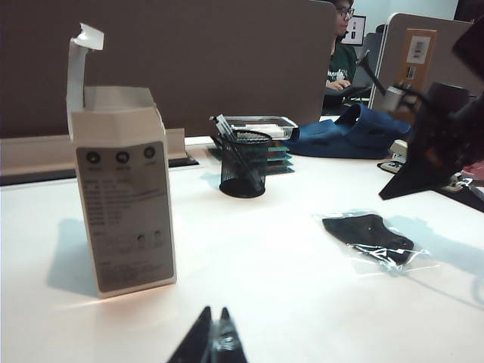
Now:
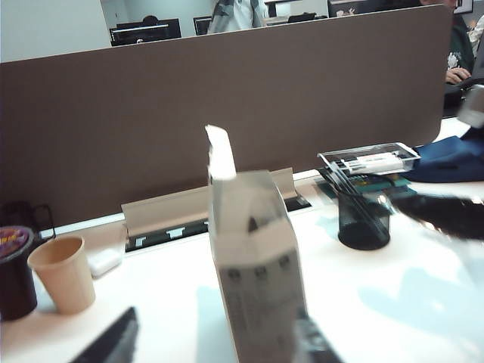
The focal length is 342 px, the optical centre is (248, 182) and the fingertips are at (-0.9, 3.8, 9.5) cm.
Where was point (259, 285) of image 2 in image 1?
[121, 173]
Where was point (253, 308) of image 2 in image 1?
[113, 199]
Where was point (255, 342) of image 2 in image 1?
[113, 239]
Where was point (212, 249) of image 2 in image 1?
[70, 126]
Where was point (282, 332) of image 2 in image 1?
[144, 229]
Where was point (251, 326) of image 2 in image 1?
[110, 220]
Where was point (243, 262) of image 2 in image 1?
[104, 144]
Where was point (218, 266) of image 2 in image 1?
[75, 147]
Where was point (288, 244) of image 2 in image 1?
[155, 136]
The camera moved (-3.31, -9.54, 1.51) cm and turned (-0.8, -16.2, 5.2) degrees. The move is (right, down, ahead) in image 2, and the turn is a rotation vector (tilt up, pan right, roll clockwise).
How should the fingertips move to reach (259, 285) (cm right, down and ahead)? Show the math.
In image 1: (121, 173)
Lens distortion: small
Corrected for the turn = (121, 173) rotated by (0.8, 16.2, -5.2) degrees = (222, 176)
Shift in y = 176 − 285 = -109 px
Pixels from centre = 176 − 182 = -6 px
Depth = (focal length × move down − pixels from centre × move ahead) / shift = (342 × (-9.54) − (-6) × 1.51) / (-109) = (-3262.68 − (-9.06)) / (-109) = -3253.62 / (-109) = 29.8 cm
Right of the camera = (x − centre x) × depth / focal length = (259 − 248) × 29.8 / 342 = 1.0 cm
Down from the camera = (y − centre y) × depth / focal length = (285 − 182) × 29.8 / 342 = 9.0 cm
From the fingertips = (right, down, depth) − fingertips = (1.0, 9.0, 29.8) − (-0.9, 3.8, 9.5) = (1.9, 5.2, 20.3) cm
Between the fingers? no
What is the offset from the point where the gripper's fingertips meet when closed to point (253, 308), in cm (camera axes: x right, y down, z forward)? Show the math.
In image 1: (113, 199)
Lens distortion: small
Corrected for the turn = (113, 199) rotated by (0.8, 16.2, -5.2) degrees = (218, 200)
Shift in y = 200 − 308 = -108 px
Pixels from centre = 200 − 182 = 18 px
Depth = (focal length × move down − pixels from centre × move ahead) / shift = (342 × (-9.54) − 18 × 1.51) / (-108) = (-3262.68 − 27.18) / (-108) = -3289.86 / (-108) = 30.5 cm
Right of the camera = (x − centre x) × depth / focal length = (253 − 248) × 30.5 / 342 = 0.4 cm
Down from the camera = (y − centre y) × depth / focal length = (308 − 182) × 30.5 / 342 = 11.2 cm
From the fingertips = (right, down, depth) − fingertips = (0.4, 11.2, 30.5) − (-0.9, 3.8, 9.5) = (1.3, 7.4, 21.0) cm
Between the fingers? no
